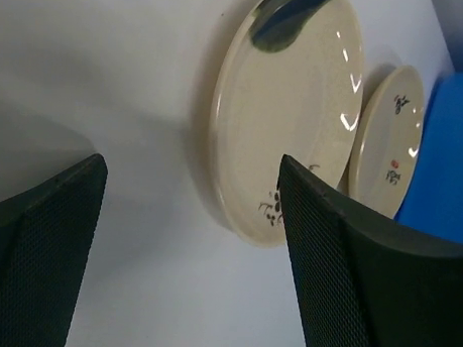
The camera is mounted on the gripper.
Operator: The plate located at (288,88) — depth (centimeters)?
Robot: about 23.1 cm
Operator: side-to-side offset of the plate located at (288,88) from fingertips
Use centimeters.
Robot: right by 5.4 cm
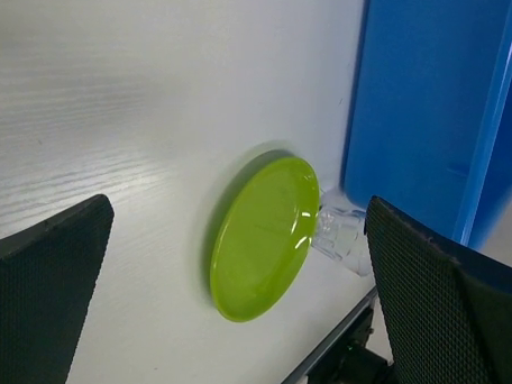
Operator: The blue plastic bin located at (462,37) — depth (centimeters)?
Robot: about 37.0 cm
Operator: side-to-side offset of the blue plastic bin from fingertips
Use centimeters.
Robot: right by 18.0 cm
